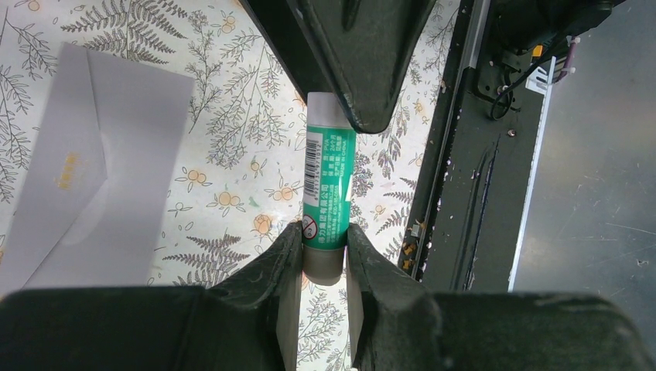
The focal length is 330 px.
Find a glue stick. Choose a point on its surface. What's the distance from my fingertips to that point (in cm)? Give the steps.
Where the fingertips would meet: pixel (324, 231), depth ≈ 14.9 cm
Glue stick: pixel (331, 134), depth ≈ 11.9 cm
Forward = object depth - fingertip depth = 11.9 - 14.9 = -3.0 cm
Right of the fingertips ≈ 0.3 cm
Down from the fingertips ≈ -3.8 cm
Straight-line distance = sqrt(forward^2 + right^2 + down^2) = sqrt((-3.0)^2 + 0.3^2 + (-3.8)^2) = 4.9 cm
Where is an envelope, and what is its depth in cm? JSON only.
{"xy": [87, 216], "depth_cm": 29.0}
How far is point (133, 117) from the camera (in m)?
0.304
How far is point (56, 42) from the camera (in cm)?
29.0
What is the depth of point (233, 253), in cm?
32.2
